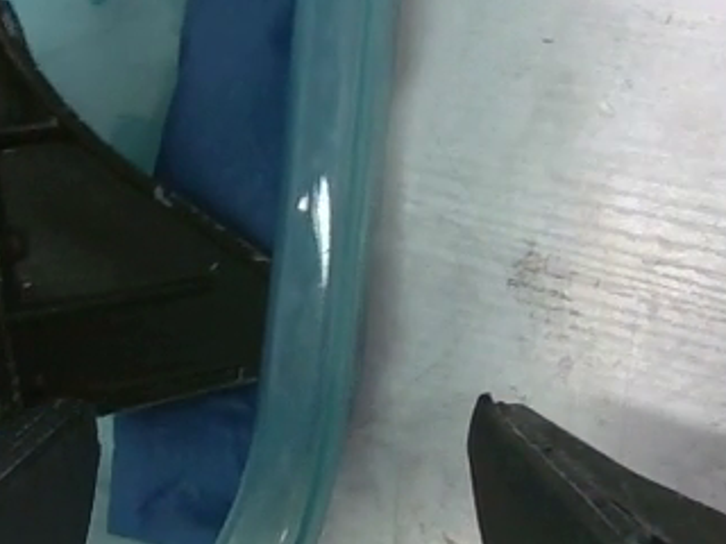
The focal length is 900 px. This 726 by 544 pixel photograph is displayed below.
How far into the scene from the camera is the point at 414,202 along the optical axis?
8.98 inches

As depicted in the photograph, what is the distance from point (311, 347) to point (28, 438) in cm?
7.0

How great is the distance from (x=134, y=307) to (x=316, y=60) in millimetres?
65

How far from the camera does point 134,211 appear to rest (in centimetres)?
18.9

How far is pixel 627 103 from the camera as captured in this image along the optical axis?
0.21 metres

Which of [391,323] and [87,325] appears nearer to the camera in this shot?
[87,325]

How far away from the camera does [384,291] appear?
230 millimetres

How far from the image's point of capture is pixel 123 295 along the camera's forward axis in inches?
7.43

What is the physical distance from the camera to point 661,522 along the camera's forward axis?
9.2cm

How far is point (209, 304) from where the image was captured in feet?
0.65

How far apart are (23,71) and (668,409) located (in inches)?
6.07

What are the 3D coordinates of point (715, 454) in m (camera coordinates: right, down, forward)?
(0.075, 0.039, 0.197)

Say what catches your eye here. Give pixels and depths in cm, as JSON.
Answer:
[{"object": "napkin", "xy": [246, 48], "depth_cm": 21.6}, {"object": "bare counter", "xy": [697, 96], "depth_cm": 20.3}]

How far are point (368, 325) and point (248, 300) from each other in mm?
41

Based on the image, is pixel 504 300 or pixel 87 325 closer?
pixel 87 325

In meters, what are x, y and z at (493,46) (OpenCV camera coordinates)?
(0.031, -0.055, 0.222)

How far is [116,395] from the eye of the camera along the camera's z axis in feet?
0.62

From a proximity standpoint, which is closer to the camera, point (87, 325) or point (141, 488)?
point (87, 325)
